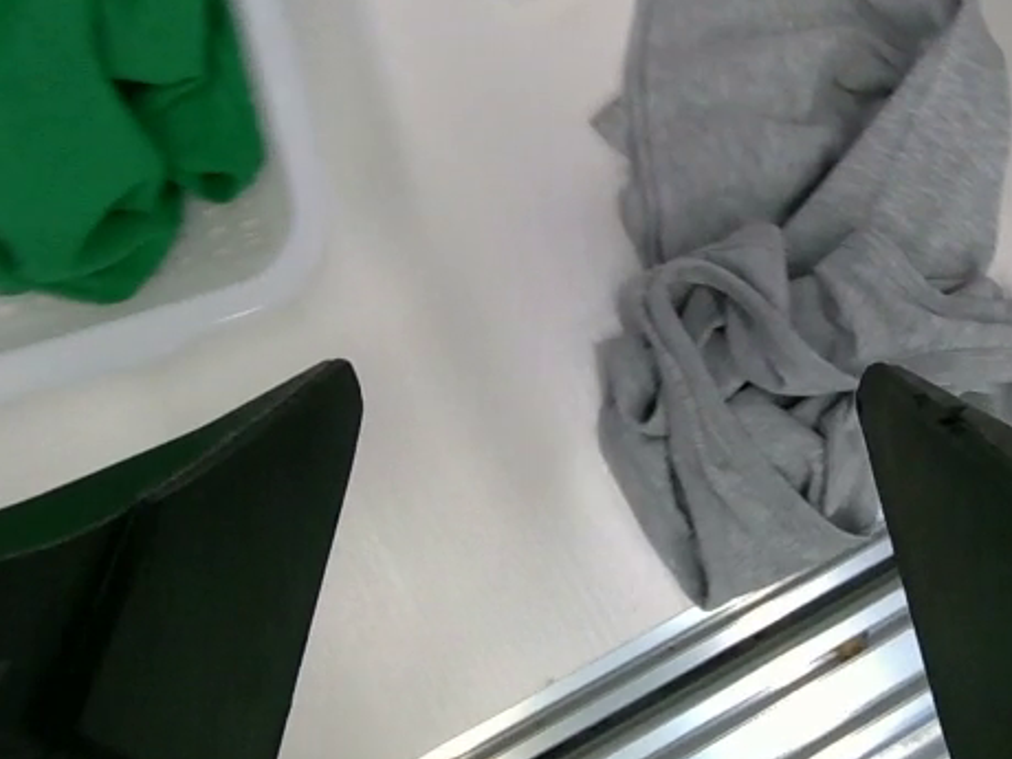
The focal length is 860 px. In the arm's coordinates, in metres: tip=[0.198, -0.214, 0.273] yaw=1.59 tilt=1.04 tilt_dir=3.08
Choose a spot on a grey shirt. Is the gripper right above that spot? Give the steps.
Grey shirt: pixel (808, 119)
Spot straight below the gripper: (553, 409)
Error right in the image ≈ 0.122 m
Error up in the image ≈ 0.141 m
Image right, in the arm's axes = (cos(yaw), sin(yaw)) = (cos(1.59), sin(1.59)) = (-0.019, 1.000)
Image up, in the arm's axes = (-sin(yaw), cos(yaw)) = (-1.000, -0.019)
Move = error right · image right + error up · image up = 0.122 · (-0.019, 1.000) + 0.141 · (-1.000, -0.019) = (-0.143, 0.119) m
Goal = tip + move = (0.198, -0.214) + (-0.143, 0.119) = (0.055, -0.095) m
Length of the move = √((-0.143)² + 0.119²) = 0.186 m
Lined up (within 0.02 m)? 0.186 ≥ 0.02, so no
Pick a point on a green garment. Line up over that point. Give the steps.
Green garment: pixel (84, 91)
Spot straight below the gripper: (553, 409)
Error right in the image ≈ -0.181 m
Error up in the image ≈ 0.113 m
Image right, in the arm's axes = (cos(yaw), sin(yaw)) = (cos(1.59), sin(1.59)) = (-0.019, 1.000)
Image up, in the arm's axes = (-sin(yaw), cos(yaw)) = (-1.000, -0.019)
Move = error right · image right + error up · image up = -0.181 · (-0.019, 1.000) + 0.113 · (-1.000, -0.019) = (-0.110, -0.183) m
Goal = tip + move = (0.198, -0.214) + (-0.110, -0.183) = (0.088, -0.397) m
Length of the move = √((-0.110)² + (-0.183)²) = 0.214 m
Already lined up (within 0.02 m)? 0.214 ≥ 0.02, so no
